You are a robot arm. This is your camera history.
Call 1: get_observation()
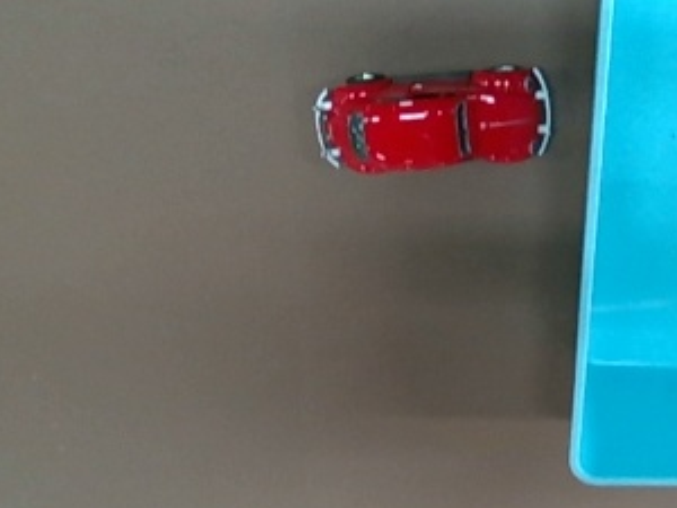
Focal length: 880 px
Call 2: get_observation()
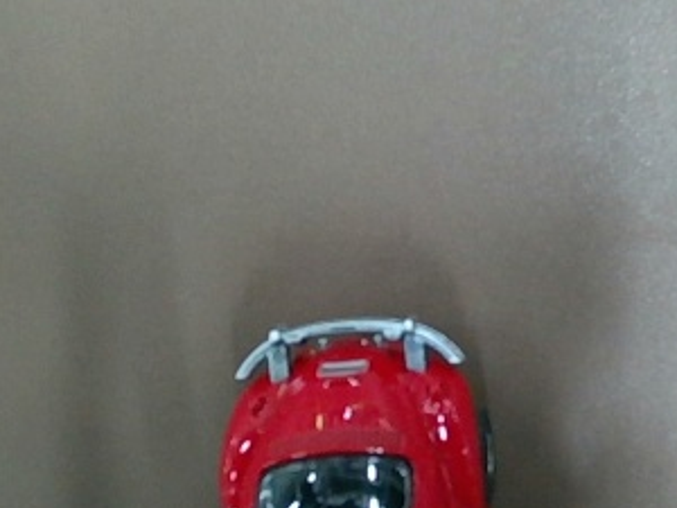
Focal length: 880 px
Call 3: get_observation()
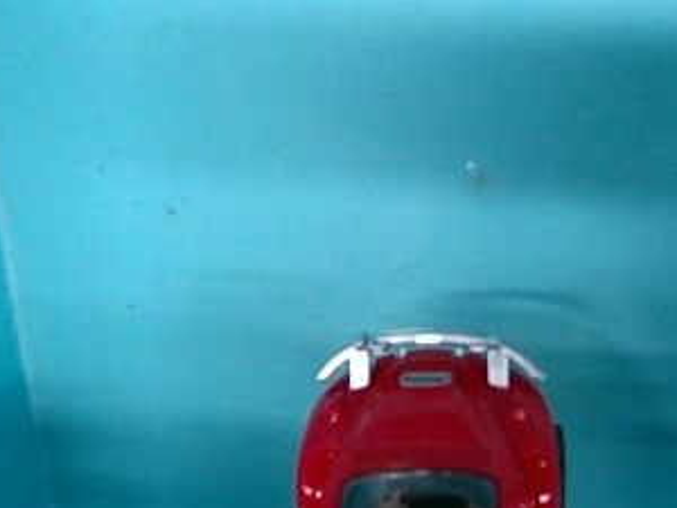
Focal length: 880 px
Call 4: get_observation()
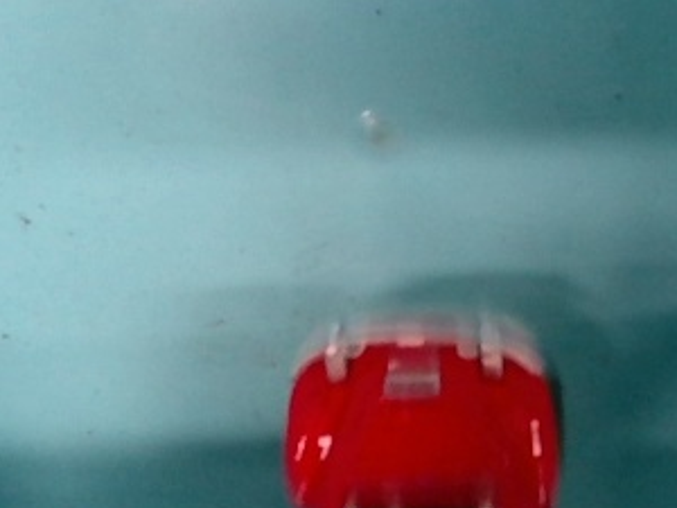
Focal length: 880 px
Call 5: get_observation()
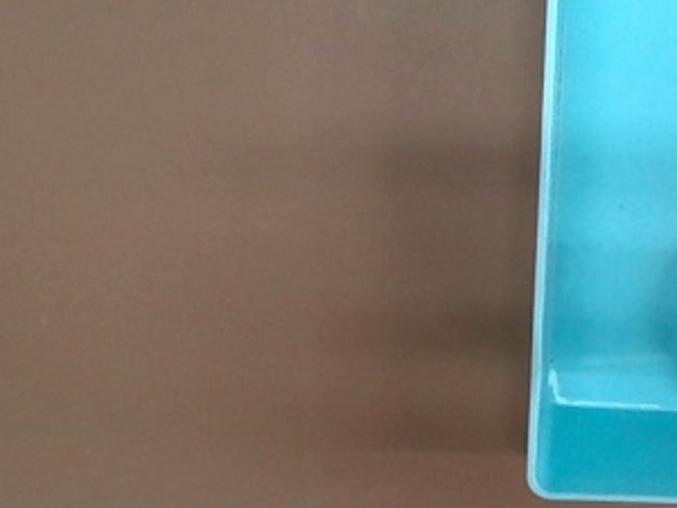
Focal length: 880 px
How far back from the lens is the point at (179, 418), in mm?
Approx. 625 mm.
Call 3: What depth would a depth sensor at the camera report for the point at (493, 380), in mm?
Approx. 155 mm.
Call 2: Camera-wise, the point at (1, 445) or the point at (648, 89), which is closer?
The point at (648, 89).
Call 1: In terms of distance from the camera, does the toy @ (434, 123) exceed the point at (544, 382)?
No.
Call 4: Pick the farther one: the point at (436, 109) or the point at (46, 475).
The point at (46, 475).
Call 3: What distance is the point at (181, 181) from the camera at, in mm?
Approx. 206 mm.
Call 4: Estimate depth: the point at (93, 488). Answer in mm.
Approx. 204 mm.
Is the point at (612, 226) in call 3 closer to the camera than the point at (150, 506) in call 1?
Yes.
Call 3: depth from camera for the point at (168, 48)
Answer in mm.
Approx. 196 mm.
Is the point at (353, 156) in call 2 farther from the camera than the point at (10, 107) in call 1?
No.
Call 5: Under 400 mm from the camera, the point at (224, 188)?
No.
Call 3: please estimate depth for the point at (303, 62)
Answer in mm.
Approx. 191 mm.
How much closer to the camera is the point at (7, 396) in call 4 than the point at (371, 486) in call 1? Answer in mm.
355 mm.
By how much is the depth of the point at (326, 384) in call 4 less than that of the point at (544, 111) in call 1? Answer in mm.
268 mm.
